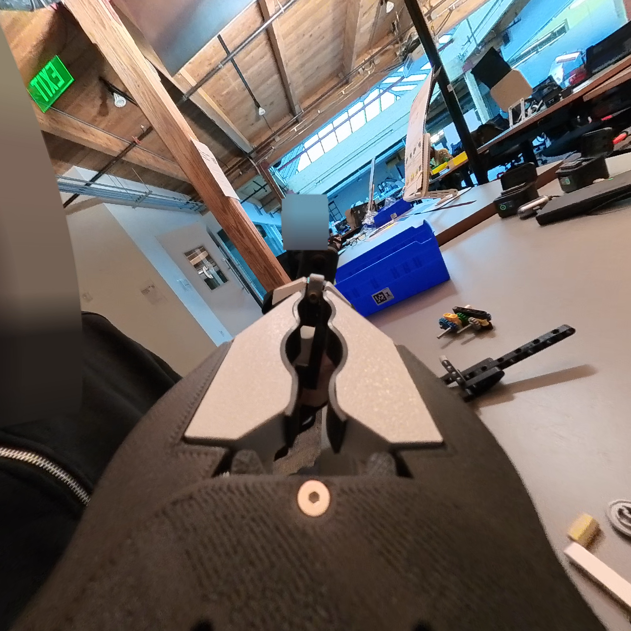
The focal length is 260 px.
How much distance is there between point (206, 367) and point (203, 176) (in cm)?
212.1

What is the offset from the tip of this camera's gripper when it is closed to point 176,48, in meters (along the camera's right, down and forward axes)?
(-0.959, -1.827, 1.671)

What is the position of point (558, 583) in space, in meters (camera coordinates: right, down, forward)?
(0.040, 0.044, 0.043)

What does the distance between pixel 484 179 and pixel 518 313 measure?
4.884 ft

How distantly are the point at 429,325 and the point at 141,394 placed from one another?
413 mm

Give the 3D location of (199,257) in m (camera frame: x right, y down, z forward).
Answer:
(-2.167, -1.079, 4.951)

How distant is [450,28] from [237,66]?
3.979 meters

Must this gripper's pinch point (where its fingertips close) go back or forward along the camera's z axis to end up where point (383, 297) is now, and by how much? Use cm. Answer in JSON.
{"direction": "forward", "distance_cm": 42.2}

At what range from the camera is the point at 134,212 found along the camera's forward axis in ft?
13.537

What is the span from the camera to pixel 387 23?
4.693m

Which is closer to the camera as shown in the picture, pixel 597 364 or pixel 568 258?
pixel 597 364

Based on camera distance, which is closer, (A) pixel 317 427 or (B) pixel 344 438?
(B) pixel 344 438

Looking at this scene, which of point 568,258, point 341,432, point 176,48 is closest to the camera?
point 341,432

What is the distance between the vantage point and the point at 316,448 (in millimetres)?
326

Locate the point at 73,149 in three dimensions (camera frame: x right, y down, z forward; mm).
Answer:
(-2912, -1996, 3180)

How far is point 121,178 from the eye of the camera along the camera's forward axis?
4.060 m

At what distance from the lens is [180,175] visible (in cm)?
461.7

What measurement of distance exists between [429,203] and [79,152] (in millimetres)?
4219

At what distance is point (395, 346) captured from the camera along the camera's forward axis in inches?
3.67

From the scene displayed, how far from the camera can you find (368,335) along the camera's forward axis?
0.323 ft

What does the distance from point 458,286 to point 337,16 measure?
559.6 cm

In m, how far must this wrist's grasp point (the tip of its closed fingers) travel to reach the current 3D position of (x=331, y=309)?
0.039

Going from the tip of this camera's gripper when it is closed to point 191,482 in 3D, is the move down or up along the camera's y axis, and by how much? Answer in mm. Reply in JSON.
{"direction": "down", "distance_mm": 50}

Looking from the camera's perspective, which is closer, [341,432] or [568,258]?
[341,432]

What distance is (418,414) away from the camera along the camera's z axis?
0.229 ft

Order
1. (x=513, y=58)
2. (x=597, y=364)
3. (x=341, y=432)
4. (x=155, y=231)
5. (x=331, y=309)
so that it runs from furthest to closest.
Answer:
(x=513, y=58)
(x=155, y=231)
(x=597, y=364)
(x=331, y=309)
(x=341, y=432)

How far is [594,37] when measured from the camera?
400.7 centimetres
